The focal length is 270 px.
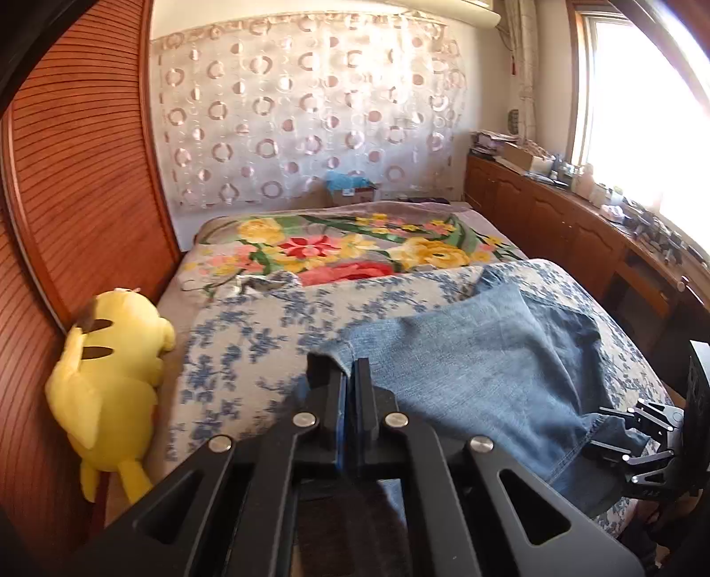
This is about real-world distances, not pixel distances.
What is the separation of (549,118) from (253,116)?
7.098 ft

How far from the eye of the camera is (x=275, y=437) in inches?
2.51

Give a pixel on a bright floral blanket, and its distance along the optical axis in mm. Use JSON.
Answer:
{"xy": [355, 249], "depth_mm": 1051}

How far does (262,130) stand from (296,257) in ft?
3.937

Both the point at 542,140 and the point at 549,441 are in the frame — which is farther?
the point at 542,140

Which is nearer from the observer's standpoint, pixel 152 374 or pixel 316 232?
pixel 152 374

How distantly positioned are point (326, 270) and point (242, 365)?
2.167ft

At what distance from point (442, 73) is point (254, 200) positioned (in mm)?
1737

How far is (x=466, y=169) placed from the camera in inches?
78.25

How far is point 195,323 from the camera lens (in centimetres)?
33.4

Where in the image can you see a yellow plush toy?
(111,386)

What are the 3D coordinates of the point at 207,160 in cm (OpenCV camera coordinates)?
(-103.0, -95.8, 157.8)

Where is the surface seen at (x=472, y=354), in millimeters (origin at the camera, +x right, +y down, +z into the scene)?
(92, 45, 192)

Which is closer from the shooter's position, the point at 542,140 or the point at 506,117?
the point at 542,140

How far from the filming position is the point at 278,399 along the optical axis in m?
0.255

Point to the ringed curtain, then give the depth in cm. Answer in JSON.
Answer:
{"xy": [311, 111], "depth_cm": 154.9}

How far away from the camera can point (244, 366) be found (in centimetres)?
28.4

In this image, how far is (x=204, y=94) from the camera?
1.267m

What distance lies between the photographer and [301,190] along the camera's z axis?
1885mm

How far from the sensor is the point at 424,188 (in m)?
2.019
